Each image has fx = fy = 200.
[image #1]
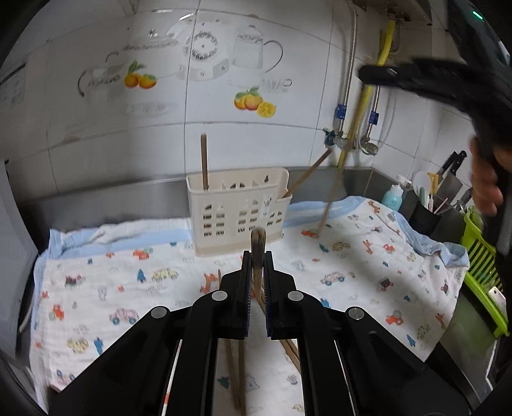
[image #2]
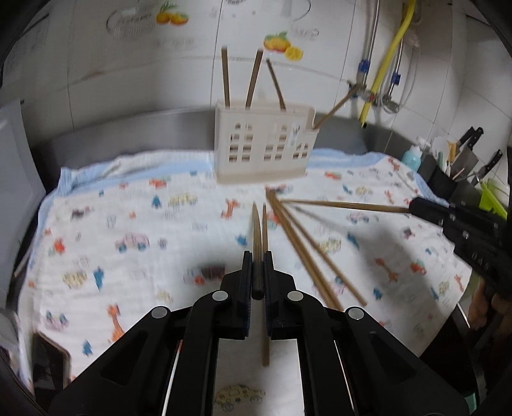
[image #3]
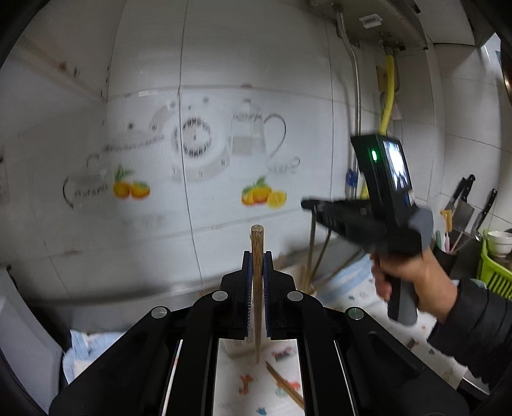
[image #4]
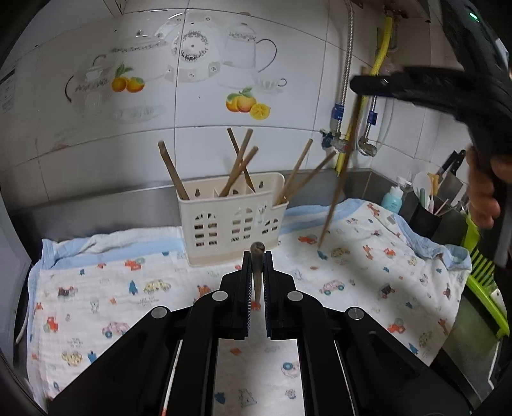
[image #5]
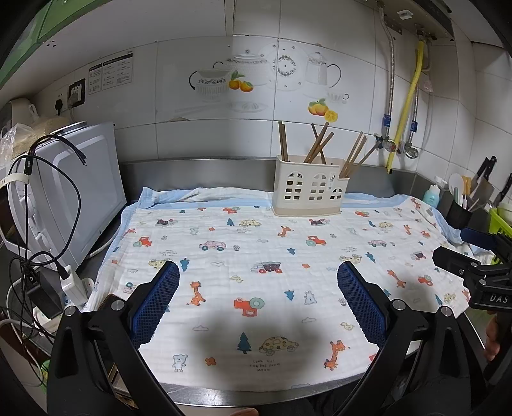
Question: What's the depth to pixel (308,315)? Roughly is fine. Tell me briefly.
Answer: Approximately 25 cm.

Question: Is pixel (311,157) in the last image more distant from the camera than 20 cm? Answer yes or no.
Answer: yes

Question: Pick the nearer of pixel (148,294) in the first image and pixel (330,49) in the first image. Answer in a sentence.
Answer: It's pixel (148,294) in the first image.

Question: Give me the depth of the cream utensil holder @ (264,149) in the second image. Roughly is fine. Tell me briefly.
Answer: 33 cm from the camera.

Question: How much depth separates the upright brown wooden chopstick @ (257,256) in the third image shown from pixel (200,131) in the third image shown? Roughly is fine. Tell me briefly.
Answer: Something like 17 cm.

